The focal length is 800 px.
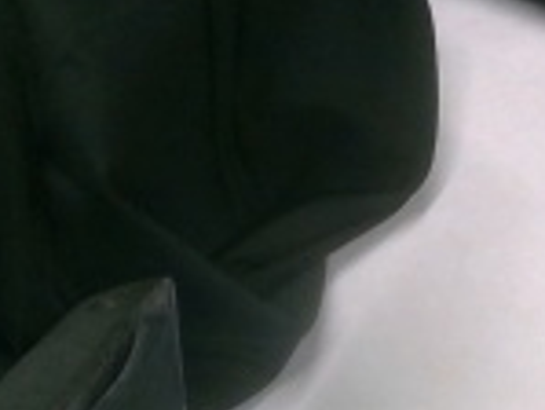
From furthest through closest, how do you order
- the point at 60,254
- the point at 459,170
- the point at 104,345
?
the point at 459,170 → the point at 60,254 → the point at 104,345

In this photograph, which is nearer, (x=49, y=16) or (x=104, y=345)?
(x=104, y=345)

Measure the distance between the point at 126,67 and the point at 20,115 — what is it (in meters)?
0.021

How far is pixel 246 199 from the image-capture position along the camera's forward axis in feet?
0.532

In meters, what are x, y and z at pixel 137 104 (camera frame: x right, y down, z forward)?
(-0.024, -0.018, 0.149)

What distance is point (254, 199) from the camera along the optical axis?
16.3cm

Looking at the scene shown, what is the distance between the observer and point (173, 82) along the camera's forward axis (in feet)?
0.509

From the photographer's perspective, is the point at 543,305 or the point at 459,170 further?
the point at 459,170

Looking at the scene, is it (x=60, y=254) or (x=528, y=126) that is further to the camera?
(x=528, y=126)

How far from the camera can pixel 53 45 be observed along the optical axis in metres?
0.150

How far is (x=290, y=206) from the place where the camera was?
0.166m

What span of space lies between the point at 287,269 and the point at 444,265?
38mm

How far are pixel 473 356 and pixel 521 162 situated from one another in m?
0.055

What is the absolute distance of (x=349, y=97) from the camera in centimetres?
17.2

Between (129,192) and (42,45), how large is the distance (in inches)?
1.48

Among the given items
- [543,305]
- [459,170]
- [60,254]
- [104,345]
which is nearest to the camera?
[104,345]

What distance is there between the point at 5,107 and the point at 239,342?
6.0 cm

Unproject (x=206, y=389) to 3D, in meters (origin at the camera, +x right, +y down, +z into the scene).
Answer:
(-0.012, 0.034, 0.146)

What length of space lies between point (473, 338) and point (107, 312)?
0.312ft

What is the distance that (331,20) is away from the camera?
173 millimetres

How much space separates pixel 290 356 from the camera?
0.158 metres

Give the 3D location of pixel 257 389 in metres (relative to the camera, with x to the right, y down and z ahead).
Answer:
(-0.003, 0.035, 0.151)

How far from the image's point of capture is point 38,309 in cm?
13.1
